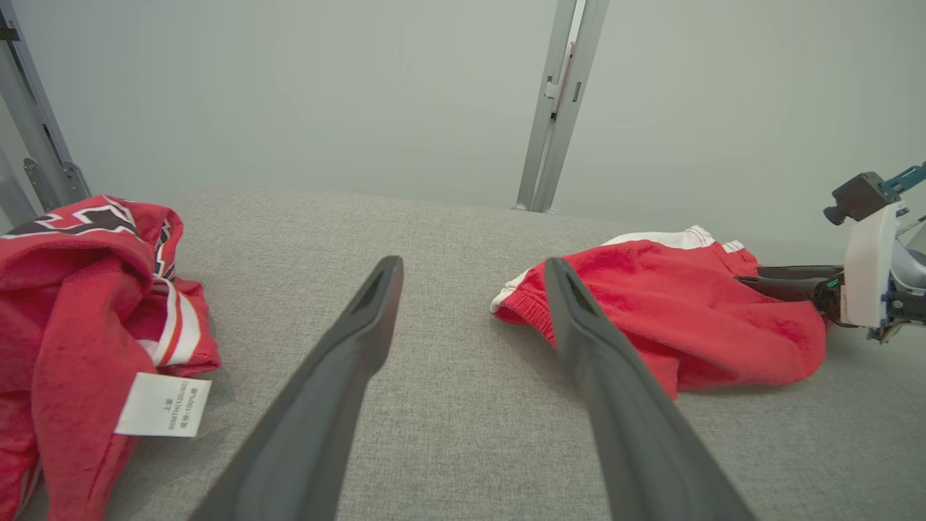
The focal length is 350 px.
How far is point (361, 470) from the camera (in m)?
0.181
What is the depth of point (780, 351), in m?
0.238
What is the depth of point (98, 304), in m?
0.147
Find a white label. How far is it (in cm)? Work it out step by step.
Location: (165, 402)
Edges: (159, 435), (166, 375)
Apparent size = √((166 - 159)² + (435 - 375)²) = 60 px
Actual size ≈ 2.6 cm
Depth = focal length · actual size / apparent size = 350 · 2.6 / 60 = 15.2 cm
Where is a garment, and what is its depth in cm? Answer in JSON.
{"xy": [104, 319], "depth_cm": 14.7}
